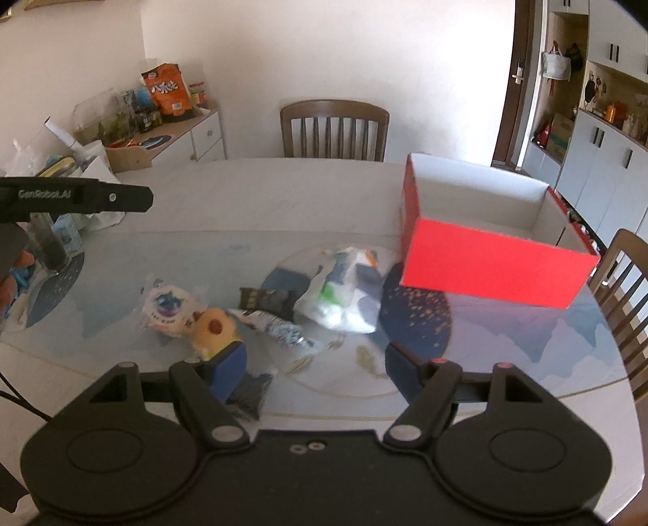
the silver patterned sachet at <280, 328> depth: 275 mm.
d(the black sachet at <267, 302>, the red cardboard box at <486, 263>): 260 mm.
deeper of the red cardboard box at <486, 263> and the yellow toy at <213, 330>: The red cardboard box.
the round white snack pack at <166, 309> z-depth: 313 mm.
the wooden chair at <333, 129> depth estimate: 1176 mm.
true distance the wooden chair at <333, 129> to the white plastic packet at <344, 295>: 1080 mm.
